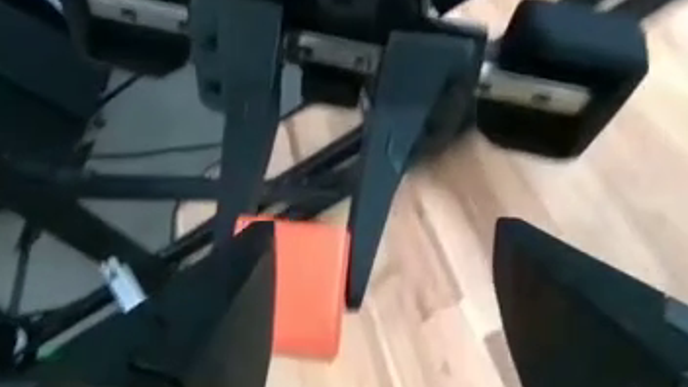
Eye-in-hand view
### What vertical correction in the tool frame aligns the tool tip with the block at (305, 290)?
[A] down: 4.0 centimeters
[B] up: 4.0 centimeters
A

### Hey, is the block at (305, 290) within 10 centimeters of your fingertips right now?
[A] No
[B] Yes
B

